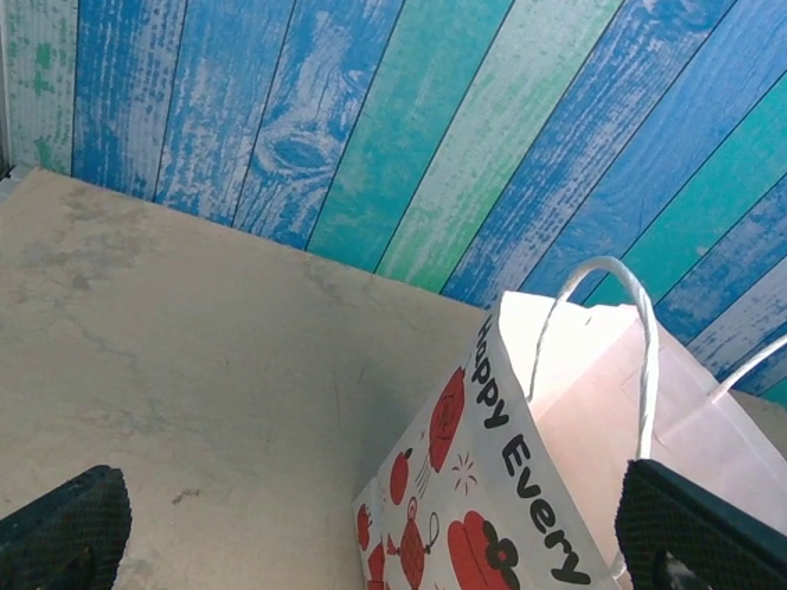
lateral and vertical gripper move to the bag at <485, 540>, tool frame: Right: 2in; down: 6in.
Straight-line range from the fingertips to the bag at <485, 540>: 7in.
